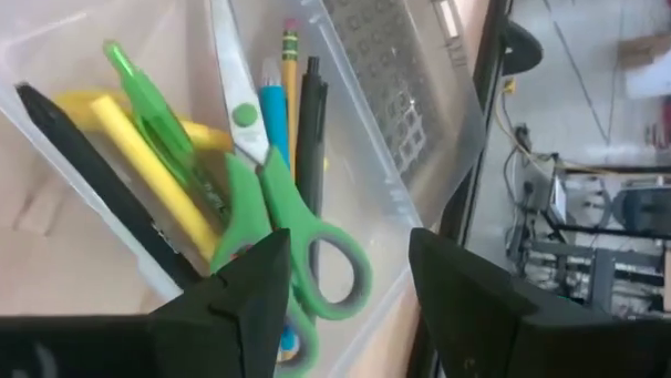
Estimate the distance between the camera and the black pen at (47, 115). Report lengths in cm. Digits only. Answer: 12.0
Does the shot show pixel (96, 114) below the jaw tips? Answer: no
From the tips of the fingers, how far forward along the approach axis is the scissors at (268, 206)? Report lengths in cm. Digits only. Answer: 5.1
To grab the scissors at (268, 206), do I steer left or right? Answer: left
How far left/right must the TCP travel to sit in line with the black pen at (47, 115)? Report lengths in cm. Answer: left by 10.2
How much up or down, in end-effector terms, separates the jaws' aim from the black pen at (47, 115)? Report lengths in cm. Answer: up by 3.4
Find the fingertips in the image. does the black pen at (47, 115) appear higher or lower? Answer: higher
